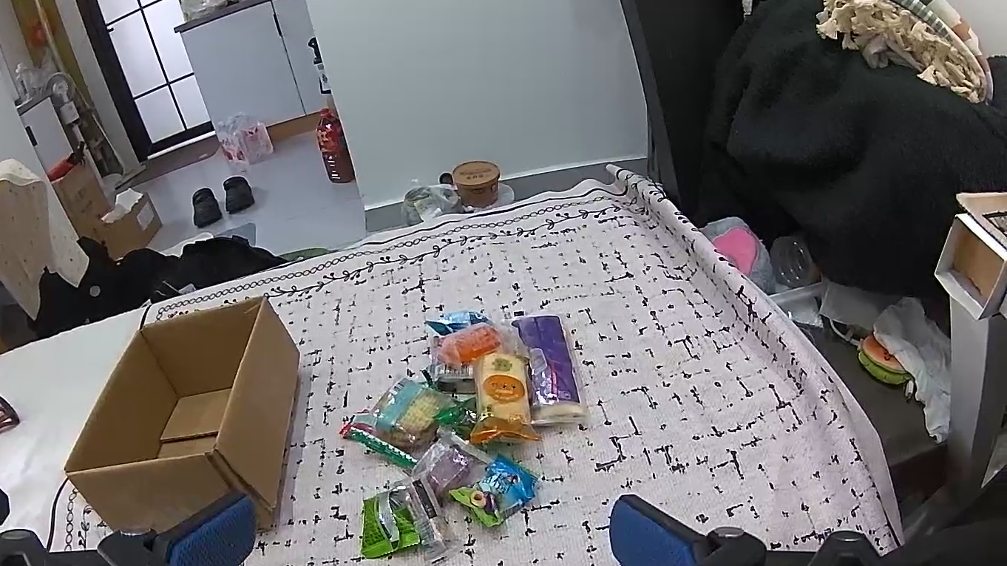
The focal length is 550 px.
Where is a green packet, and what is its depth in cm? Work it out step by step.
Pixel: (388, 529)
Edges: (373, 495), (393, 553)
Apparent span = √((393 − 373)² + (553 − 495)²) = 61 px
Real span ≈ 4.4 cm
Distance = focal length × real span ÷ apparent span = 550 × 4.4 ÷ 61 = 39.7 cm
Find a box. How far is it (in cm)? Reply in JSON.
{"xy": [191, 419], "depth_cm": 54.4}
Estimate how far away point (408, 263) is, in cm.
66.4
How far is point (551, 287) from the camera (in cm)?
56.2
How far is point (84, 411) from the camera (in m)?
0.610
